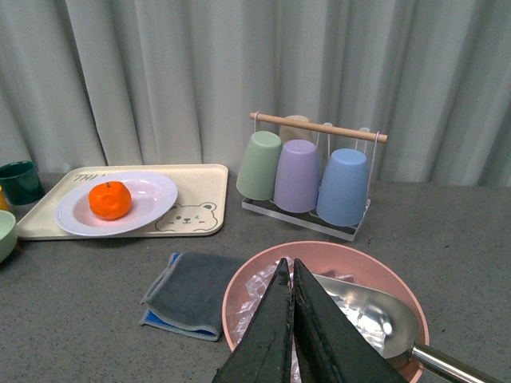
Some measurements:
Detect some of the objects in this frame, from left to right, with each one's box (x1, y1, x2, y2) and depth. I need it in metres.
- green cup: [0, 161, 45, 205], 0.654 m
- beige bear tray: [18, 164, 228, 240], 0.644 m
- white plate: [54, 172, 177, 237], 0.683 m
- orange fruit: [88, 181, 132, 220], 0.590 m
- dark gray cloth: [141, 252, 244, 341], 0.443 m
- pink bowl: [222, 241, 429, 382], 0.408 m
- green cup: [236, 131, 282, 200], 0.566 m
- cup drying rack: [242, 112, 387, 241], 0.596 m
- clear ice cube: [245, 274, 268, 299], 0.369 m
- purple cup: [274, 140, 319, 213], 0.521 m
- metal scoop: [314, 274, 501, 383], 0.300 m
- blue cup: [316, 148, 369, 227], 0.495 m

